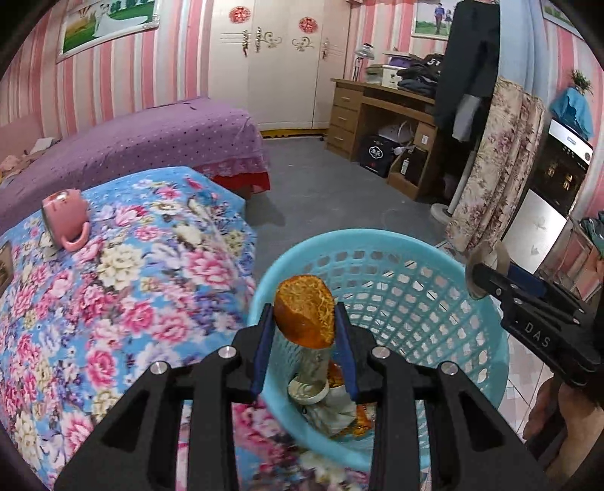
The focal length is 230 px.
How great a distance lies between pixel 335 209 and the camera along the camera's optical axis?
4.248 feet

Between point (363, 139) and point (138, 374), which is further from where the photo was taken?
point (363, 139)

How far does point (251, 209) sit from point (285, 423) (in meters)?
1.18

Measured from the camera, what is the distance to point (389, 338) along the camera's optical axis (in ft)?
1.11

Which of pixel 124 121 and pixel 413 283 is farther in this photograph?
pixel 124 121

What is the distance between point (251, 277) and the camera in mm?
358

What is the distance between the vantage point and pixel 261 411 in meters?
0.12

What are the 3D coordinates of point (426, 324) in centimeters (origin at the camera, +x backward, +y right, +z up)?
(-27.9, 17.2, -10.6)

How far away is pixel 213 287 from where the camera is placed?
196mm

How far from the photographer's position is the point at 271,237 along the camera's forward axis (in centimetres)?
105.6

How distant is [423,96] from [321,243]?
1493 millimetres

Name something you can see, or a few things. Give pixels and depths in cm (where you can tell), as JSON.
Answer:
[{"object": "pink mug", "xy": [66, 219]}, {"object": "floral blue cover", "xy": [113, 287], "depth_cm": 17.0}, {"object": "light blue plastic basket", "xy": [446, 264], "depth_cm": 24.1}, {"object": "wooden desk", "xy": [378, 109]}, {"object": "orange peel", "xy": [305, 309], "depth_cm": 10.4}, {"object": "floral curtain", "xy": [501, 166]}]

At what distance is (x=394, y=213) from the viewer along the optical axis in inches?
52.77

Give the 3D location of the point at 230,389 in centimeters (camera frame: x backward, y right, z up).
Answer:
(-6.1, -2.3, -4.5)

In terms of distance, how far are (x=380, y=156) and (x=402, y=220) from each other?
0.73 metres

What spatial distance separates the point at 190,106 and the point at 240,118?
772 mm

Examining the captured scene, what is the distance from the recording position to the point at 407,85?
1181mm

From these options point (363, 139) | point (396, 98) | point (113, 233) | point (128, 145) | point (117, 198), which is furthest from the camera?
point (363, 139)
